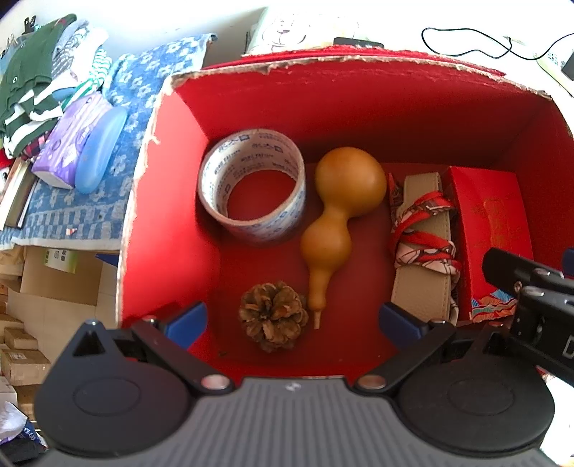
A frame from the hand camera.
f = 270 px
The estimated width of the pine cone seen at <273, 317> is 4.7 centimeters.
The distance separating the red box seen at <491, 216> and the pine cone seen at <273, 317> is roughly 18.7 centimeters.
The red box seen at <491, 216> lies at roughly 17.4 centimeters from the camera.
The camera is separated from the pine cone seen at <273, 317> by 17.1 centimeters.
